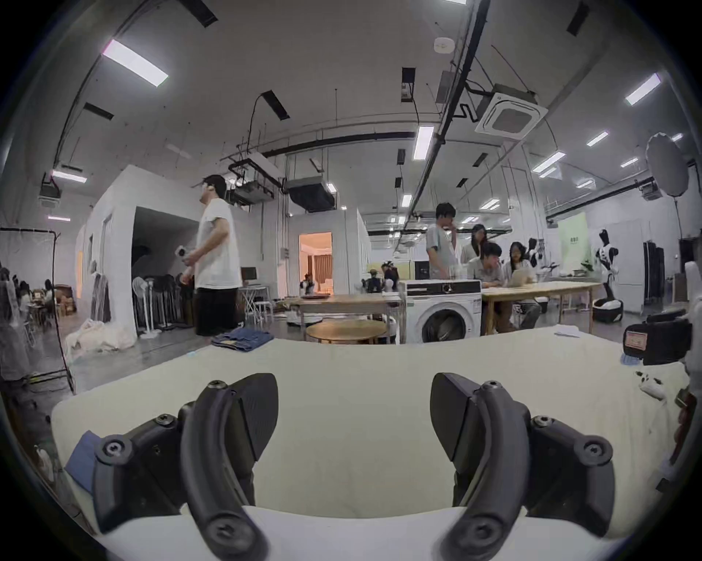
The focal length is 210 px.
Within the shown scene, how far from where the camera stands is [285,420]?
394mm

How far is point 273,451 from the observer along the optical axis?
29.0 cm

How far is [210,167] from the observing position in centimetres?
505.6

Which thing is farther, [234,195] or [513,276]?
[234,195]

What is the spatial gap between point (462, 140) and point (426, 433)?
25.185ft

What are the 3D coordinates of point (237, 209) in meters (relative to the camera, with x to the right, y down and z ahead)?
(-3.295, -2.066, 5.235)

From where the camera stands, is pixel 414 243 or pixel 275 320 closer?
pixel 275 320

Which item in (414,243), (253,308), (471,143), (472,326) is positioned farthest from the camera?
(414,243)

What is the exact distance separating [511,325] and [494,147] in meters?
6.787

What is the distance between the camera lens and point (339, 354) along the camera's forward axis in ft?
2.870

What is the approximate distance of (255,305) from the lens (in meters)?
4.259

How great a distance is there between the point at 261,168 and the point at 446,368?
508.9 centimetres

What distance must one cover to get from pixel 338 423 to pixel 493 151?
867.9 centimetres

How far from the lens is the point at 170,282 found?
341.2cm

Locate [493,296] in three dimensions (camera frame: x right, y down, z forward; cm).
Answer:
(107.2, 11.8, 134.0)

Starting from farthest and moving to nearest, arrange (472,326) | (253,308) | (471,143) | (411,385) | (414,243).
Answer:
(414,243) → (471,143) → (253,308) → (472,326) → (411,385)

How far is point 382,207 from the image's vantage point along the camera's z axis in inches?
351.65

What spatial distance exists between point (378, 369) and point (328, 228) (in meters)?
6.168

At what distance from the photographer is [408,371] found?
654mm

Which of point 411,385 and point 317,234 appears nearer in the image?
point 411,385

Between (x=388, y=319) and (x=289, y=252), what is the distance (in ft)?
18.415

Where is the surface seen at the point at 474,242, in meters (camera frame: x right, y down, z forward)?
(1.670, -0.526, 2.480)

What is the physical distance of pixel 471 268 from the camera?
2129 mm
